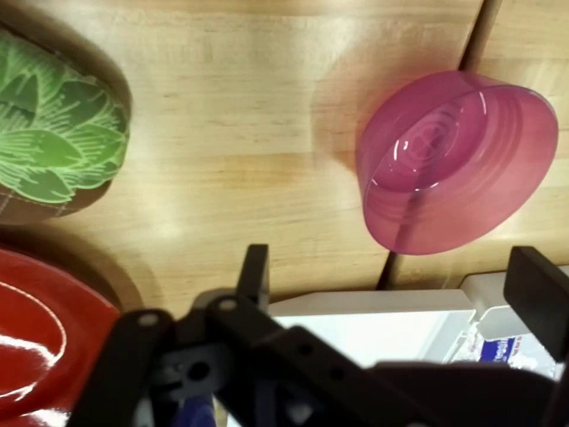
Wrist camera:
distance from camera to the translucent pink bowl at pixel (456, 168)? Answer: 30.5 centimetres
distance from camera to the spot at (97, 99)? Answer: 19.2 centimetres
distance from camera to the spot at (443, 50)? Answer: 24.0 centimetres
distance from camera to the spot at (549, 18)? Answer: 24.2 centimetres
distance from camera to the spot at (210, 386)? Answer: 11.5 centimetres
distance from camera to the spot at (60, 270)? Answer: 25.0 centimetres
